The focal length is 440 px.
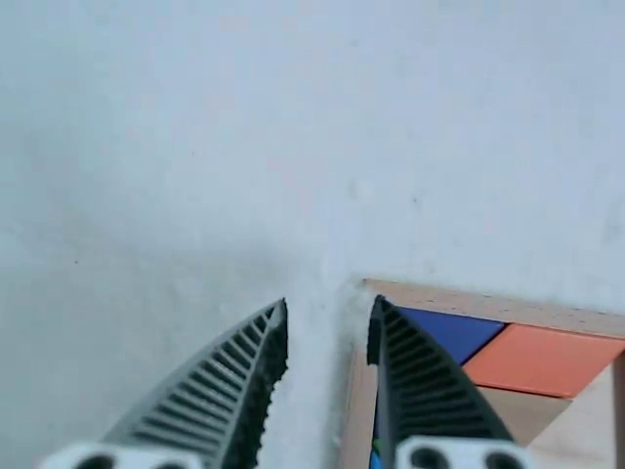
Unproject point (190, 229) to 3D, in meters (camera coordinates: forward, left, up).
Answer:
(0.171, 0.043, 0.000)

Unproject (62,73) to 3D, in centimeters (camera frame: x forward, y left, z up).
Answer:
(18.2, 9.8, 6.3)

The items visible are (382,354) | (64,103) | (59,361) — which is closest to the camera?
(382,354)

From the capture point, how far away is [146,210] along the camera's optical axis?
17.2 centimetres

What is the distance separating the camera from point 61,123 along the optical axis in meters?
0.177

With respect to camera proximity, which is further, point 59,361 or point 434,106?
point 434,106

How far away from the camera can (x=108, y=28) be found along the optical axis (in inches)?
7.37

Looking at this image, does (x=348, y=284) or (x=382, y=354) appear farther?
(x=348, y=284)

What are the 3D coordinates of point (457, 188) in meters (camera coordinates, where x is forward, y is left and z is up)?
(0.181, -0.063, 0.017)

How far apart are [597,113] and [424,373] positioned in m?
0.158

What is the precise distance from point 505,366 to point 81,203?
0.551 ft

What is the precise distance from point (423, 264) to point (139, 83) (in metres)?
0.136

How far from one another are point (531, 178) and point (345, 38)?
0.098 meters

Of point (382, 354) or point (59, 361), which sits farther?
point (59, 361)

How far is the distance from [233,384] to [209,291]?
7.2 cm

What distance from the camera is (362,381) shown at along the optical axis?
0.159 meters

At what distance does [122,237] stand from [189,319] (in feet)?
0.133

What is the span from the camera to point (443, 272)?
0.567 feet

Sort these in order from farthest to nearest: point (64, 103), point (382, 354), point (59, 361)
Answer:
point (64, 103) → point (59, 361) → point (382, 354)

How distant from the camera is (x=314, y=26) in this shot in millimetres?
193

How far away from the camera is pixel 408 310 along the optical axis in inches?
6.42

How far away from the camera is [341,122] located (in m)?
0.184

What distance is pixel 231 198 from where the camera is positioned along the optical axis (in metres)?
0.175
